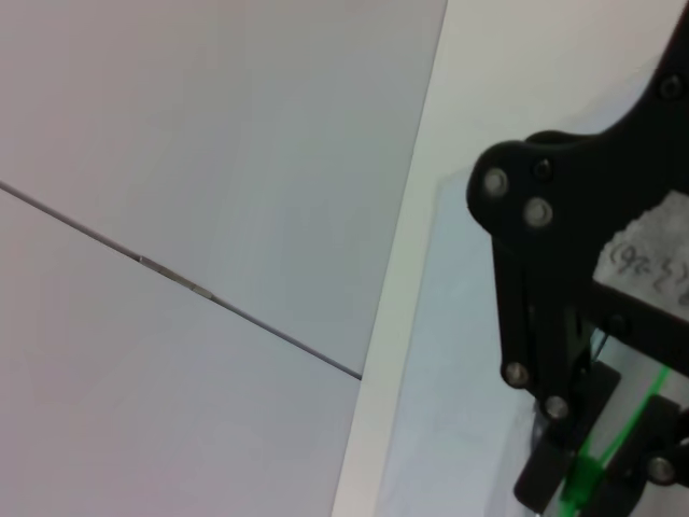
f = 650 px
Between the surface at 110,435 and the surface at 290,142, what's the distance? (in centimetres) 21.5
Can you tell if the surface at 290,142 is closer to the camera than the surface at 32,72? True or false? false
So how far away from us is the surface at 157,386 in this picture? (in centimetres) 34.5
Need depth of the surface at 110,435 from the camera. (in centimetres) 32.2
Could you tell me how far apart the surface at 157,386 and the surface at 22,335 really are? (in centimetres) 7.2
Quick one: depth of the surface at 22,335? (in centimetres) 30.4
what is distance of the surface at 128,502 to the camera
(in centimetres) 32.0
